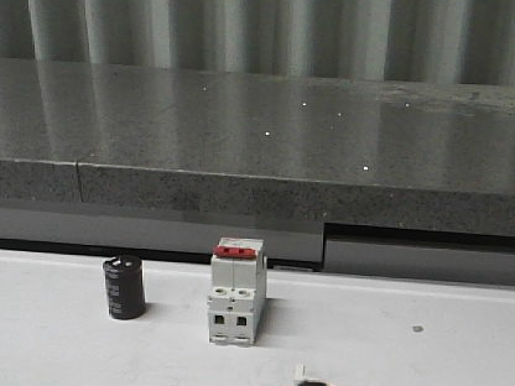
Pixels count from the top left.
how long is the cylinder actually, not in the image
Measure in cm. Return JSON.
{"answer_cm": 5.3}
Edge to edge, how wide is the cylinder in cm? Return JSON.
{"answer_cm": 2.8}
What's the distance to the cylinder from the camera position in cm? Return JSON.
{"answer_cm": 49.2}
